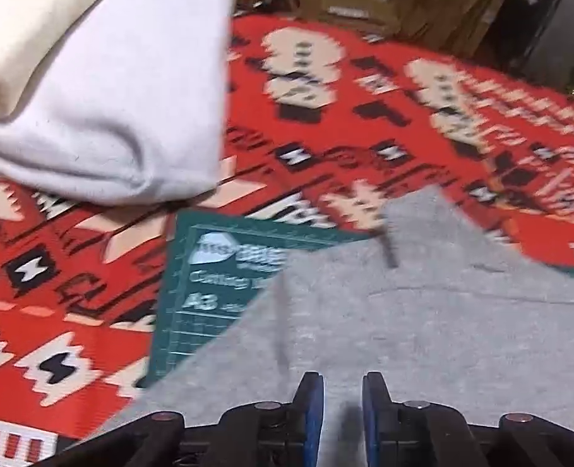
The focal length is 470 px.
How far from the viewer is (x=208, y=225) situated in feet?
0.797

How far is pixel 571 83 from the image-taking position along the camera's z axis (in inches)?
55.47

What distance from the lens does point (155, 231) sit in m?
0.238

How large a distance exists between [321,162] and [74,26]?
0.678 ft

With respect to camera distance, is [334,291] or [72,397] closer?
[72,397]

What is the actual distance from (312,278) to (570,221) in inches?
8.92

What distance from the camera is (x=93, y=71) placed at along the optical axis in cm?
26.1

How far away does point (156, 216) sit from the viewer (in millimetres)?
244

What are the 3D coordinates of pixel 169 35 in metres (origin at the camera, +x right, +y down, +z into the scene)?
(-0.085, -0.139, 0.303)

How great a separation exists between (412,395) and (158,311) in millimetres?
119

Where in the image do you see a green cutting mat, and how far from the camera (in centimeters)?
(221,277), 22.5 centimeters

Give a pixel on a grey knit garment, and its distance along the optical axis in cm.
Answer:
[506,340], 21.1 cm

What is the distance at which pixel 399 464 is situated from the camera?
94 mm

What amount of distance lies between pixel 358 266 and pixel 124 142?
13.7cm

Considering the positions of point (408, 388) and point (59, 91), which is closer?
point (408, 388)

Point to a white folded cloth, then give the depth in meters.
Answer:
[120, 100], 0.247 meters

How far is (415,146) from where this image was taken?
12.83 inches

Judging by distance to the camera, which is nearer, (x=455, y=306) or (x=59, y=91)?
(x=455, y=306)

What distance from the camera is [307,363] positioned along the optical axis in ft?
0.617

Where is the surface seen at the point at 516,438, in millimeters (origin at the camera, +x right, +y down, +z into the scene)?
(44, 40, 77)
